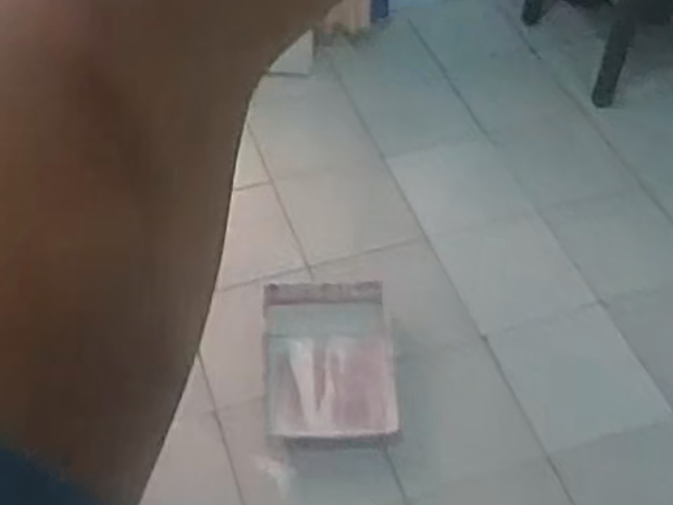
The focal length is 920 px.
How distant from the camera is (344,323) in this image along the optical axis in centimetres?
203.0

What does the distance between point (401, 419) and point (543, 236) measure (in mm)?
593

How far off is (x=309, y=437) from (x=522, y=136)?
109.0 centimetres

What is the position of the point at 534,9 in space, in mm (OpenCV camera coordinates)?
(575, -706, 2632)

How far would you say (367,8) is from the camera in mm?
2663

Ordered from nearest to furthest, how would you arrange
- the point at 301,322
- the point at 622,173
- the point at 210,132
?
the point at 210,132 → the point at 301,322 → the point at 622,173

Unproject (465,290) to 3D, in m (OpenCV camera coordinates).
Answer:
(0.300, 0.088, 2.163)

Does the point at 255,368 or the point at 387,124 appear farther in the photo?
the point at 387,124

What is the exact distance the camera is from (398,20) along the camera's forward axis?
269.2 cm

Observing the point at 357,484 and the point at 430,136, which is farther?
the point at 430,136

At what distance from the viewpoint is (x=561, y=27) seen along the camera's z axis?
2611mm

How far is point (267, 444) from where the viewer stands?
189.1 centimetres

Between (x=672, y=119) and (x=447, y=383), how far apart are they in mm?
1068

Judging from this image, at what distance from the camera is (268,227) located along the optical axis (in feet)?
7.351

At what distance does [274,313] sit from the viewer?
6.671 feet

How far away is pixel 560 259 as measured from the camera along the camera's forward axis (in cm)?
216.9

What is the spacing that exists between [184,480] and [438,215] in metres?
0.905

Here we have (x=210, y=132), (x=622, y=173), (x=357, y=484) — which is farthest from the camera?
(x=622, y=173)

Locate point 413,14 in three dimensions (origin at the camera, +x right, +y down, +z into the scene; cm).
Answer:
(22.9, -70.7, 269.0)

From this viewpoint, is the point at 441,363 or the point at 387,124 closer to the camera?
the point at 441,363

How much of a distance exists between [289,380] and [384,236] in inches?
19.42

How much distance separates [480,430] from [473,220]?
567 mm

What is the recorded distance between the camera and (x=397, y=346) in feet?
6.512
